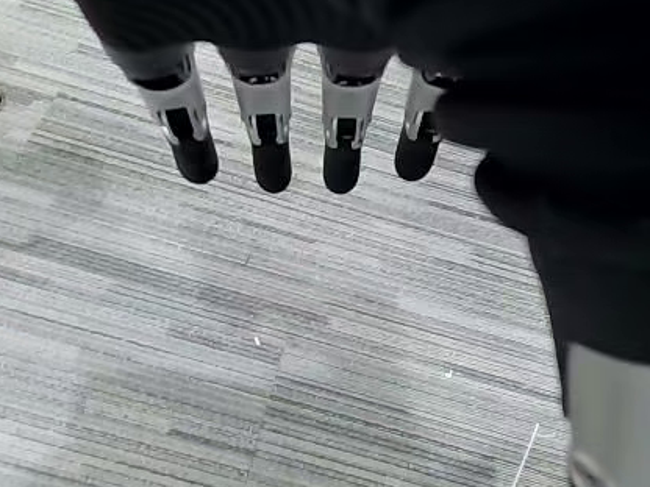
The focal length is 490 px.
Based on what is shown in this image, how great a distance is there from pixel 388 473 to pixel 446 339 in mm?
203

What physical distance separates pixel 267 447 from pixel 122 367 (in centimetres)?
20.5

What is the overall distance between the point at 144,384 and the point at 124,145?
36.9cm

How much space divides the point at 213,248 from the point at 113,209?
15.0cm

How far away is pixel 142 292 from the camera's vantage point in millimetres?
649

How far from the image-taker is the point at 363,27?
77 millimetres

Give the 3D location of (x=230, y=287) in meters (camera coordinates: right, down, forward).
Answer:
(-0.130, 0.062, 0.669)

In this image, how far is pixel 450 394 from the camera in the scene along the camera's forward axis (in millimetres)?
638

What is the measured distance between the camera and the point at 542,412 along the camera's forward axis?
2.110 feet

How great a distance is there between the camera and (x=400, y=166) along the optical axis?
0.586 ft

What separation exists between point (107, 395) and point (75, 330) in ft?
0.31

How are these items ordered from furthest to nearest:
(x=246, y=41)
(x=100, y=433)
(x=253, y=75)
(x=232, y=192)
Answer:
(x=232, y=192) → (x=100, y=433) → (x=253, y=75) → (x=246, y=41)

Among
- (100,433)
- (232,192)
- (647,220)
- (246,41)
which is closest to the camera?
(647,220)

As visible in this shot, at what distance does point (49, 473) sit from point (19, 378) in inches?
4.71

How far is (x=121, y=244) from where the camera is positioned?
0.68 meters

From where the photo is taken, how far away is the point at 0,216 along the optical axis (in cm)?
67.6

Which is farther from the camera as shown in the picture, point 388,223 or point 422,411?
point 388,223

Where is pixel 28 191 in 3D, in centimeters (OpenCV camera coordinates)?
(-41.0, -7.0, 69.9)

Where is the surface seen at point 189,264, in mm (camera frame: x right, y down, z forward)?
(-186, 30, 678)

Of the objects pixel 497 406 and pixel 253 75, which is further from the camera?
pixel 497 406

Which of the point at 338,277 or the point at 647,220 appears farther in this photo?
the point at 338,277

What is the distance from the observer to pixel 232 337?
0.64 m

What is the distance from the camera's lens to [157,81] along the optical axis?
4.86 inches
